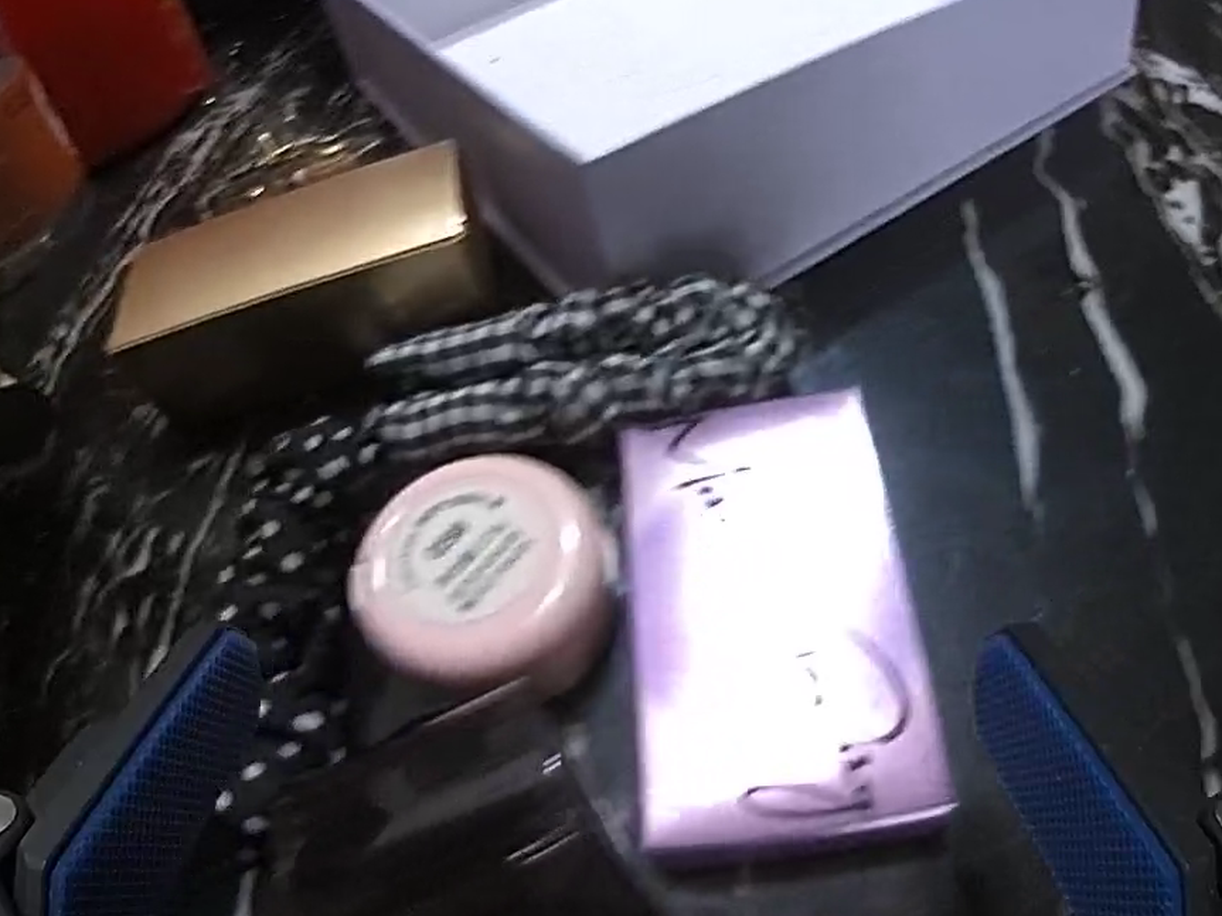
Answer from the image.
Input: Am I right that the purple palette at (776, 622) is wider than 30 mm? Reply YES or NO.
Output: YES
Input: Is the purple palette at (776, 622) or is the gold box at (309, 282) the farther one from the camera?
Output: the gold box
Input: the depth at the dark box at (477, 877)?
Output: 10.2 cm
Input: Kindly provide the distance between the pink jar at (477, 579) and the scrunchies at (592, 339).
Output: 5.7 cm
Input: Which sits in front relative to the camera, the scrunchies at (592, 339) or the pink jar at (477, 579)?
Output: the pink jar
